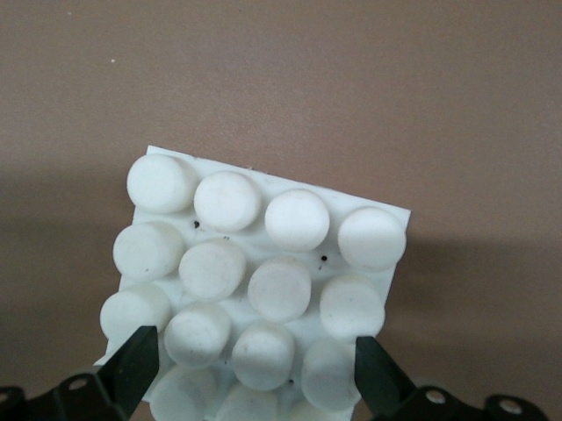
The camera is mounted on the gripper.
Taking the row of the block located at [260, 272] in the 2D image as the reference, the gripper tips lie below it.
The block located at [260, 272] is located 3.8 centimeters from the end effector's fingertips.
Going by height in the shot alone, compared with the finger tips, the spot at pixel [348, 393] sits lower.
